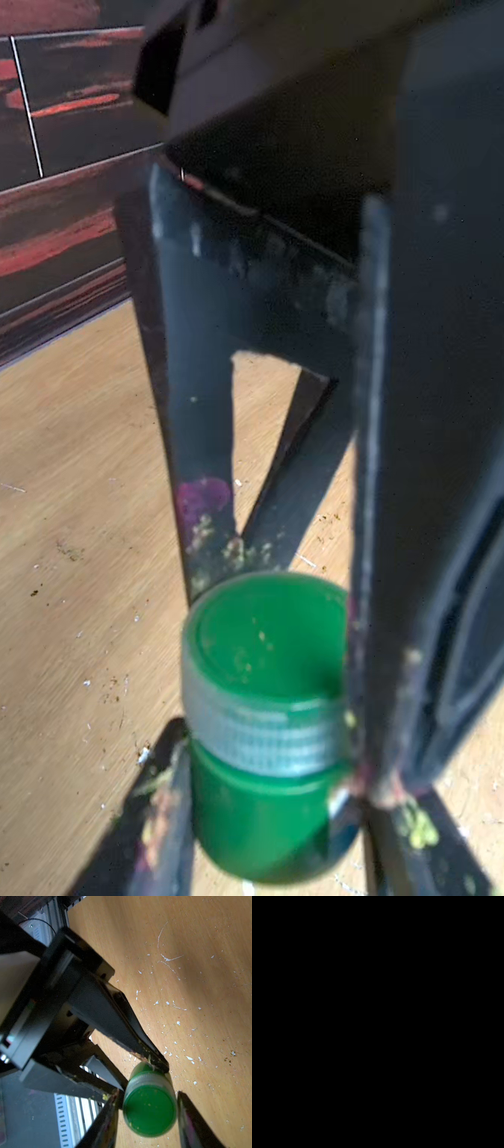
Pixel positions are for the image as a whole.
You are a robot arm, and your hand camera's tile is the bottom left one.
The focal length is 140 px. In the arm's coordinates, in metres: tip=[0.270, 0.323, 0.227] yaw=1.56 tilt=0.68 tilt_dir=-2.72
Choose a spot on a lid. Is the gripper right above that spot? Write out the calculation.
Lid: pixel (149, 1112)
Where the gripper would land: (145, 1102)
Offset right in the image ≈ 0.007 m
Offset up in the image ≈ -0.001 m
Image right, in the arm's axes = (cos(yaw), sin(yaw)) = (cos(1.56), sin(1.56)) = (0.011, 1.000)
Image up, in the arm's axes = (-sin(yaw), cos(yaw)) = (-1.000, 0.011)
Move = offset right * image right + offset up * image up = 0.007 * (0.011, 1.000) + (-0.001) * (-1.000, 0.011) = (0.001, 0.007) m
New position = tip + move = (0.270, 0.323) + (0.001, 0.007) = (0.271, 0.330) m
Length of the move = sqrt(0.001^2 + 0.007^2) = 0.007 m
Lined up (within 0.02 m)? 0.007 < 0.02, so yes
